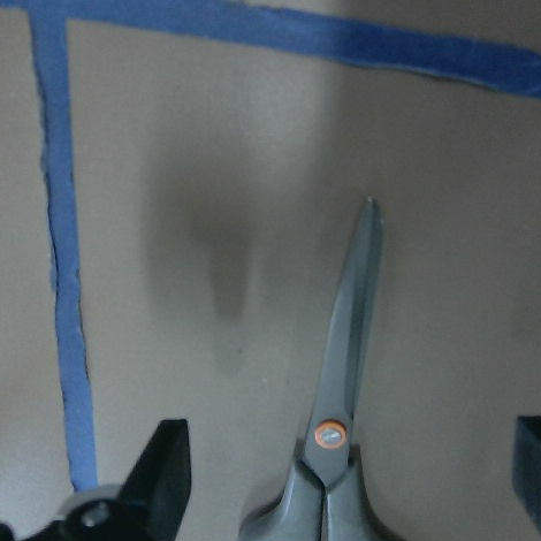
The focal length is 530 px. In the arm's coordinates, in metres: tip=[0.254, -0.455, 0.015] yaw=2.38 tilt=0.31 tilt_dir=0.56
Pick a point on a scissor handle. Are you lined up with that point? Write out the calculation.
Scissor handle: pixel (289, 528)
Going straight down, the gripper lands at: (348, 418)
Error right in the picture ≈ -0.021 m
Error up in the picture ≈ -0.053 m
Picture right, in the arm's axes = (cos(yaw), sin(yaw)) = (cos(2.38), sin(2.38)) = (-0.724, 0.690)
Picture up, in the arm's axes = (-sin(yaw), cos(yaw)) = (-0.690, -0.724)
Move = error right × picture right + error up × picture up = -0.021 × (-0.724, 0.690) + (-0.053) × (-0.690, -0.724) = (0.052, 0.024) m
Target = tip + move = (0.254, -0.455) + (0.052, 0.024) = (0.306, -0.431) m
Length of the move = √(0.052² + 0.024²) = 0.057 m
Lined up (within 0.02 m)? 0.057 ≥ 0.02, so no
